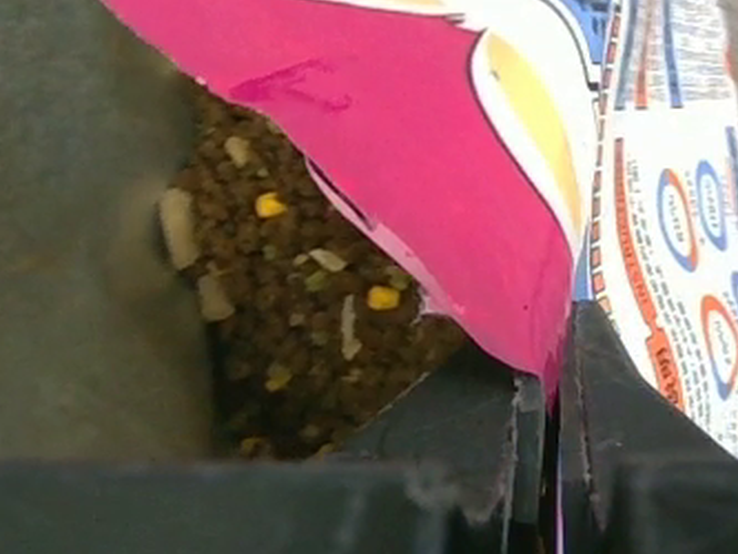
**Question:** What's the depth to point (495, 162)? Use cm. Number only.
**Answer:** 11.1

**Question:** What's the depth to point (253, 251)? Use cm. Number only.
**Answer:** 41.8

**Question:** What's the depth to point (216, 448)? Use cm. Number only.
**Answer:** 42.5

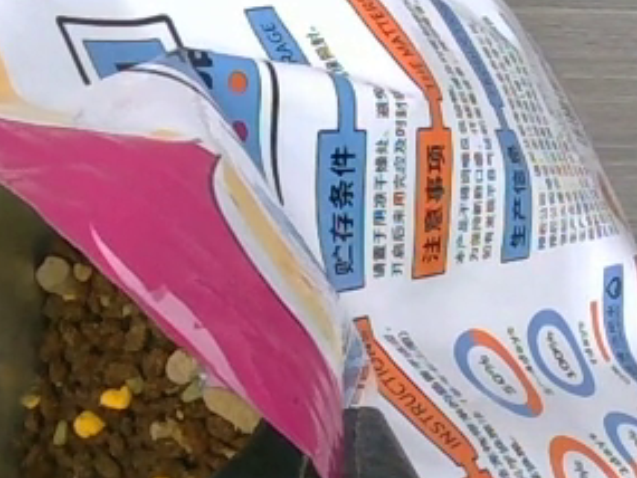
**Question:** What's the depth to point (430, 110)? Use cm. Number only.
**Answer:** 18.4

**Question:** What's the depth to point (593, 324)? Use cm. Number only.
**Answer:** 19.3

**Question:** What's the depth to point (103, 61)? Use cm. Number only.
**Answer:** 14.9

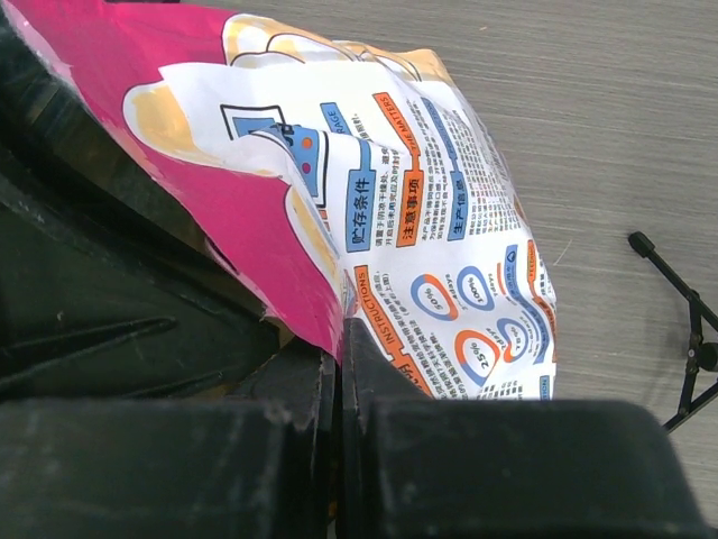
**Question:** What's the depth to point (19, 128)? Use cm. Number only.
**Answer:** 11.2

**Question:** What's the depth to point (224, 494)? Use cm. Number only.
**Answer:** 3.1

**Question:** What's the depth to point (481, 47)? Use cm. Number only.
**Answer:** 43.9

